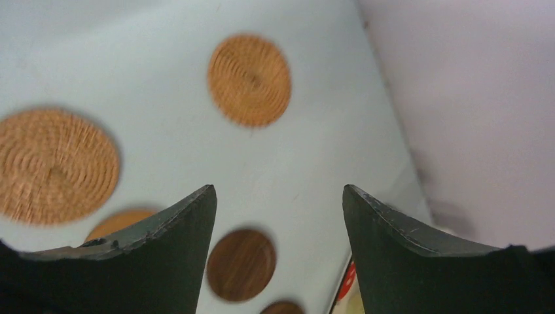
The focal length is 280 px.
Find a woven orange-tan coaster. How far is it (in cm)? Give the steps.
Pixel: (249, 78)
Opposite edges: (249, 34), (249, 125)
Span in the image = 125 - 34 = 91 px
True span ~ 10.5 cm
Distance from the camera = focal length * true span / span in the image = 280 * 10.5 / 91 = 32.3 cm
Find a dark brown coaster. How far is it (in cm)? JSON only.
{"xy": [241, 260], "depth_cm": 33.4}
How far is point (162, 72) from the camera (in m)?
0.280
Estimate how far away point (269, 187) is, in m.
0.352
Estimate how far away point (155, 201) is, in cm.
28.4
